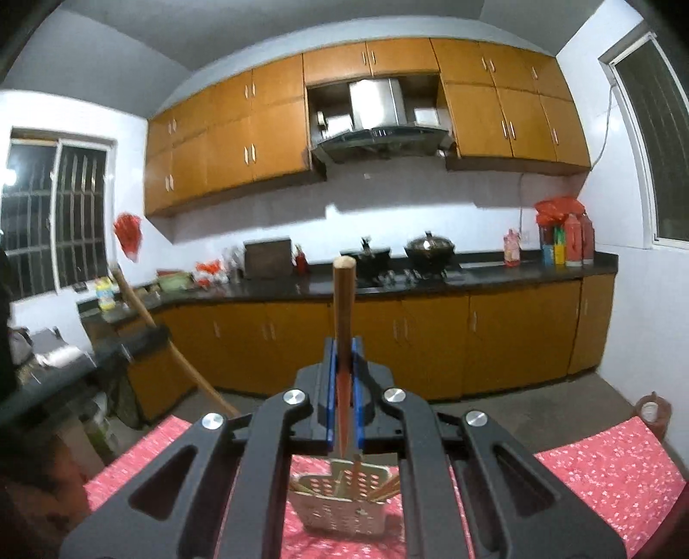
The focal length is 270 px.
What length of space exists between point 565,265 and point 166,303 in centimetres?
272.2

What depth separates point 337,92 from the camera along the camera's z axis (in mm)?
1508

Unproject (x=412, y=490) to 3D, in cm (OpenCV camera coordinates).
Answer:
(1.6, 4.8, 4.5)

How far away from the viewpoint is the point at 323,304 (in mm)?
1400

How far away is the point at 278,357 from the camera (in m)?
1.518

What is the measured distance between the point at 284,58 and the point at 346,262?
2068mm

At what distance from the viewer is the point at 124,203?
158.7 centimetres

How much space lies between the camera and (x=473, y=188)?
1656 millimetres

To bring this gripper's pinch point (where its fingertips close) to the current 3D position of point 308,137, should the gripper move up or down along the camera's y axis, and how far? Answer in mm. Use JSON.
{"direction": "up", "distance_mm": 917}

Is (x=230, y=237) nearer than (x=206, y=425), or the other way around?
(x=206, y=425)

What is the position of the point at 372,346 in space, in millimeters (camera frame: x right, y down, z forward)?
(155, 357, 1397)

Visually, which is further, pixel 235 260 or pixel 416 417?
pixel 235 260

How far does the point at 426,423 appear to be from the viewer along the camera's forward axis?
0.065 metres

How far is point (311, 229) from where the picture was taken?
192.7 centimetres

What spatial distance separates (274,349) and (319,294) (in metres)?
0.462

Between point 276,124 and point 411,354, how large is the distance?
5.363 feet

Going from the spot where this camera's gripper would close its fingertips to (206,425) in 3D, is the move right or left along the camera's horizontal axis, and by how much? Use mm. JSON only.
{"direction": "left", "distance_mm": 41}

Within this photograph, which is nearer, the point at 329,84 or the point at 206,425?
the point at 206,425

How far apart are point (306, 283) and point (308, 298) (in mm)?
265

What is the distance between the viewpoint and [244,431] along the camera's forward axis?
0.068 metres

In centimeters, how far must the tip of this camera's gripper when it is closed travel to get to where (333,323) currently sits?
129.9

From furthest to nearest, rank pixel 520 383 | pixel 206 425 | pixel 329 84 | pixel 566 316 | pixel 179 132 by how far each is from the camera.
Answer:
pixel 179 132 → pixel 329 84 → pixel 520 383 → pixel 566 316 → pixel 206 425

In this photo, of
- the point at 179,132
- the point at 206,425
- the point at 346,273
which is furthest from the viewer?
the point at 179,132

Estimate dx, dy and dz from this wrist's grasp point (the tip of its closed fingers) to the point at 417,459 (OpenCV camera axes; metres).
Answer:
(0.017, 0.008, -0.076)

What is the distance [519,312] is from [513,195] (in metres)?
0.943

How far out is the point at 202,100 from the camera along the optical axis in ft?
4.989

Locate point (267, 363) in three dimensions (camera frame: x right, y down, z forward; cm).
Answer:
(-47.5, 51.5, 154.6)
